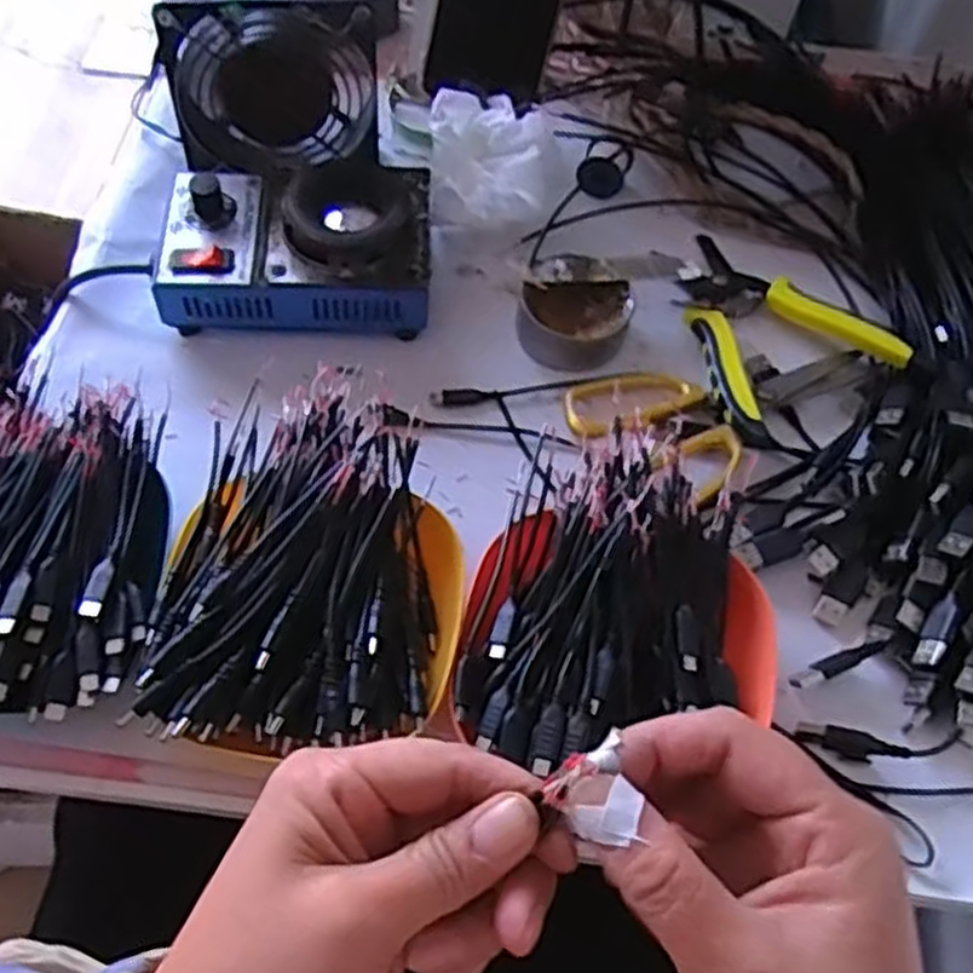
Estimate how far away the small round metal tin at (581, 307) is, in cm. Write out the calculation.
Opposite edges: (515, 314), (632, 314)
True size across the line of sight ≈ 6.6 cm
Apparent size = 632 - 515 = 117 px
Focal length ≈ 940 px
Depth = focal length * true size / apparent size = 940 * 6.6 / 117 = 53.0 cm
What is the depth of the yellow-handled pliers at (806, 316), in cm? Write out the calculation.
Opposite edges: (696, 238), (913, 352)
True size across the line of sight ≈ 13.9 cm
Apparent size = sqrt((913 - 696)^2 + (352 - 238)^2) = 245 px
Depth = focal length * true size / apparent size = 940 * 13.9 / 245 = 53.3 cm
